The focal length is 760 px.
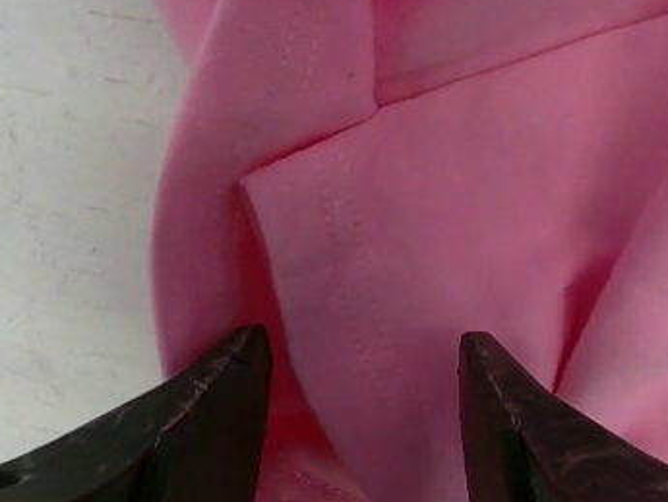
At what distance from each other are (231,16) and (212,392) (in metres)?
0.065

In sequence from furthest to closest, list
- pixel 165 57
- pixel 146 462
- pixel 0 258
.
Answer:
pixel 0 258, pixel 165 57, pixel 146 462

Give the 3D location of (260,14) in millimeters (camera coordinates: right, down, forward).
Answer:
(-13, -41, 135)

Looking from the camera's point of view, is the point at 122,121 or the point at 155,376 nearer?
the point at 122,121

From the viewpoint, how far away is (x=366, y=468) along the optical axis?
0.517 ft

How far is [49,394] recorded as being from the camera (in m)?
0.199

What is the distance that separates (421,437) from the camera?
16.0 centimetres

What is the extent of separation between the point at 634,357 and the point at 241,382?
77 millimetres

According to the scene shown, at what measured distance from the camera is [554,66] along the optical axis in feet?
0.478

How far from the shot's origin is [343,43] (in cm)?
14.2

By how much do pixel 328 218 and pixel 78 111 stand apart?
0.063 meters

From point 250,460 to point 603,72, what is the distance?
0.323ft

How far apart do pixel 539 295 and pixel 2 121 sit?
0.125 metres

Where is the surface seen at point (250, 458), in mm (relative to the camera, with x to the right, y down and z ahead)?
(-15, 37, 136)

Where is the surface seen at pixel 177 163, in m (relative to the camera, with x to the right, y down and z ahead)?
(-0.028, -0.016, 0.141)

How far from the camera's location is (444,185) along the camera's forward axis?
15.4cm

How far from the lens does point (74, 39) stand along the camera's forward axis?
6.52 inches

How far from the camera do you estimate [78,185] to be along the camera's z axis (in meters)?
0.177

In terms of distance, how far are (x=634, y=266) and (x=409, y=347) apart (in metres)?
0.048

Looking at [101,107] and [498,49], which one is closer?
[498,49]

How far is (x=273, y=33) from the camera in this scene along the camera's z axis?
137mm

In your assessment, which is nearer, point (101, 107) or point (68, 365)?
point (101, 107)

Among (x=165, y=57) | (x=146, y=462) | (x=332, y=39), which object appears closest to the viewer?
(x=146, y=462)
